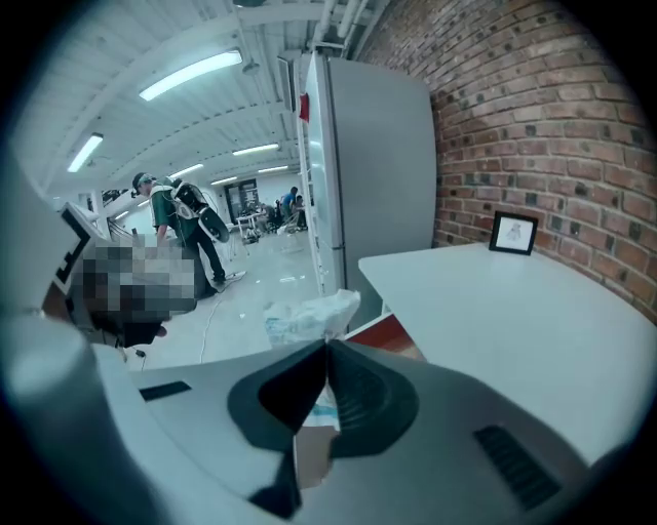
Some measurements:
Query: Camera distance of the spot at pixel column 285, row 247? Measure in millimetres. A rough figure will do. Digits only.
Result: 3197
Query: Determine the distance from the spot at pixel column 222, row 170 to the spot at pixel column 429, row 297. Measure in millimetres. A rough figure will do. Digits only.
Result: 4884
Query: Tell me the distance from the viewpoint to the spot at pixel column 266, row 254. Measure in millimetres. A rough figure will do. Digits only.
Result: 2905
Query: depth from camera for the spot at pixel column 429, row 297
Measure in millimetres. A rough figure will do. Digits only.
Result: 199
Query: Distance of the spot at pixel column 404, row 197 from the lens? Measure in millimetres. A rough figure will do. Digits only.
Result: 607
Query: Camera distance of the spot at pixel column 386, row 293? Measure in millimetres. A rough figure will do. Digits only.
Result: 216
Query: The spot at pixel column 222, row 170 or the spot at pixel column 433, row 326, farther from camera?
Result: spot at pixel column 222, row 170
